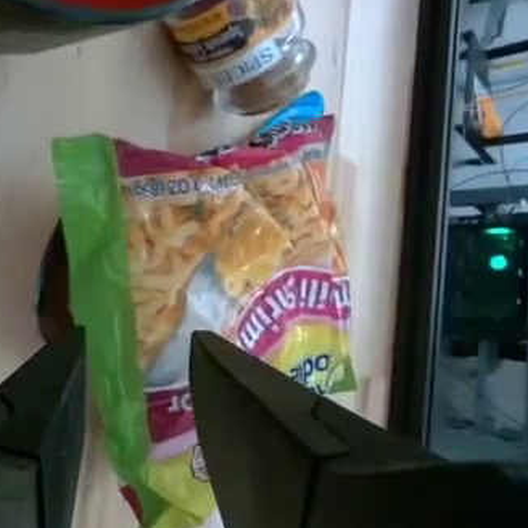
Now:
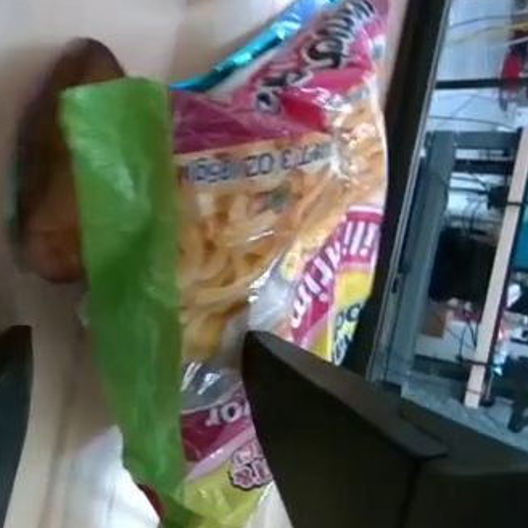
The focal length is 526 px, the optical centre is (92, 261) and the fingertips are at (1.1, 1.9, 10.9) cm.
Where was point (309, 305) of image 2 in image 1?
[262, 332]
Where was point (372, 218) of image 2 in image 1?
[330, 280]
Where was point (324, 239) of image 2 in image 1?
[271, 280]
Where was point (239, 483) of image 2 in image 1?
[198, 475]
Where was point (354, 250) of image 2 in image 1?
[312, 304]
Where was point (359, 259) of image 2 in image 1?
[318, 313]
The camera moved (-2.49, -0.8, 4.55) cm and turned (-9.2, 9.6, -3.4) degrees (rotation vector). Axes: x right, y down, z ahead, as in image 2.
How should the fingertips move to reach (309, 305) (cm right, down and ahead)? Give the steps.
Same point in image 1: (262, 332)
Lens distortion: small
Without the rotation = (262, 332) rotated by (9.2, -9.6, 3.4) degrees = (166, 253)
Disparity in x = 166 - 309 = -143 px
Pixels from centre = 166 - 92 = 74 px
Depth = (focal length * move right - pixels from centre * move ahead) / disparity = (526 * (-2.49) - 74 * 4.55) / (-143) = (-1309.74 - 336.7) / (-143) = -1646.44 / (-143) = 11.5 cm
Right of the camera = (x - centre x) * depth / focal length = (309 - 92) * 11.5 / 526 = 4.7 cm
Down from the camera = (y - centre y) * depth / focal length = (305 - 261) * 11.5 / 526 = 1.0 cm
Offset = (right, down, depth) - fingertips = (4.7, 1.0, 11.5) - (1.1, 1.9, 10.9) = (3.6, -0.9, 0.6) cm
Between the fingers? maybe
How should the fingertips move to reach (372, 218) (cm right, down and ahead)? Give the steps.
Same point in image 1: (330, 280)
Lens distortion: small
Without the rotation = (330, 280) rotated by (9.2, -9.6, 3.4) degrees = (232, 207)
Disparity in x = 232 - 372 = -140 px
Pixels from centre = 232 - 92 = 140 px
Depth = (focal length * move right - pixels from centre * move ahead) / disparity = (526 * (-2.49) - 140 * 4.55) / (-140) = (-1309.74 - 637) / (-140) = -1946.74 / (-140) = 13.9 cm
Right of the camera = (x - centre x) * depth / focal length = (372 - 92) * 13.9 / 526 = 7.4 cm
Down from the camera = (y - centre y) * depth / focal length = (218 - 261) * 13.9 / 526 = -1.1 cm
Offset = (right, down, depth) - fingertips = (7.4, -1.1, 13.9) - (1.1, 1.9, 10.9) = (6.3, -3.0, 3.0) cm
Between the fingers? no
